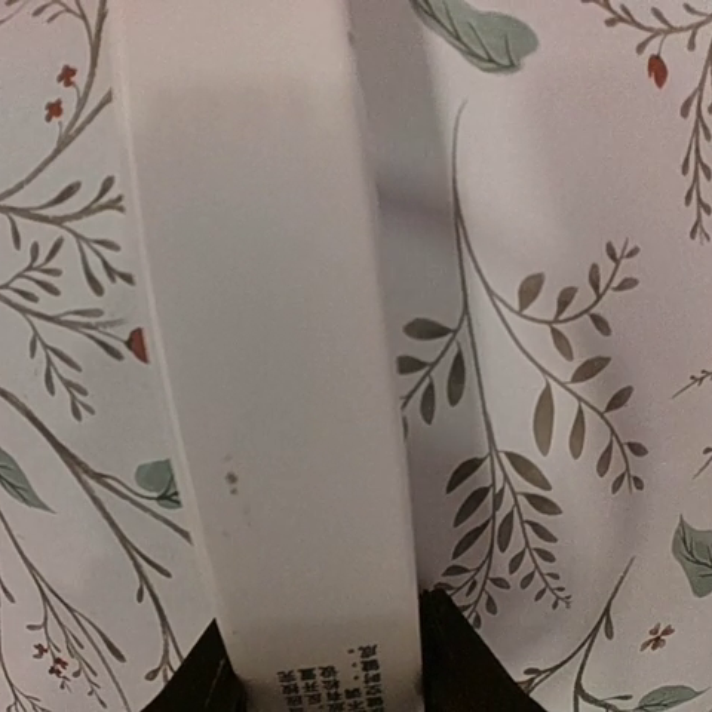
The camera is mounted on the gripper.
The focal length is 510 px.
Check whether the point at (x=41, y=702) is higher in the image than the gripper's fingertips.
No

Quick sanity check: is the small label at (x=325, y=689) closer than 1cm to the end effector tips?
No

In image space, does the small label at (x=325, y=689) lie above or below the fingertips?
Below

